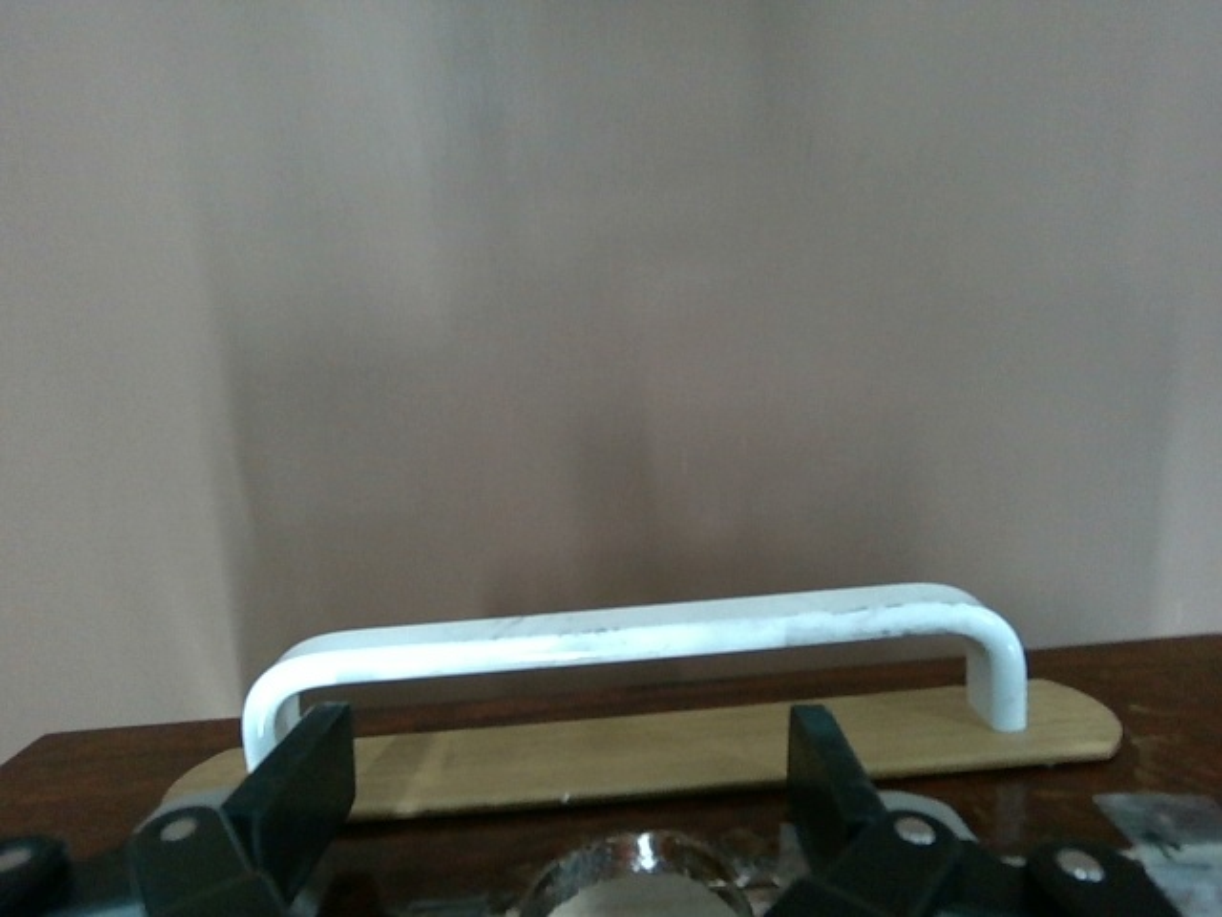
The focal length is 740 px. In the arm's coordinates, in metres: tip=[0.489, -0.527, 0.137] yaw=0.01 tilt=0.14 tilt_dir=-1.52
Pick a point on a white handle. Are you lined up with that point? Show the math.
White handle: at (632, 637)
Spot straight below the gripper: (589, 539)
Error right in the image ≈ 0.014 m
Error up in the image ≈ 0.020 m (measured in the arm's xy plane; from this camera angle, the point appears below the landing spot)
Image right, in the arm's axes = (cos(yaw), sin(yaw)) = (cos(0.01), sin(0.01)) = (1.000, 0.010)
Image up, in the arm's axes = (-sin(yaw), cos(yaw)) = (-0.010, 1.000)
Move = error right · image right + error up · image up = 0.014 · (1.000, 0.010) + 0.020 · (-0.010, 1.000) = (0.014, 0.020) m
Goal = tip + move = (0.489, -0.527) + (0.014, 0.020) = (0.503, -0.507) m
Length of the move = √(0.014² + 0.020²) = 0.024 m
Lined up (within 0.02 m)? 0.024 ≥ 0.02, so no
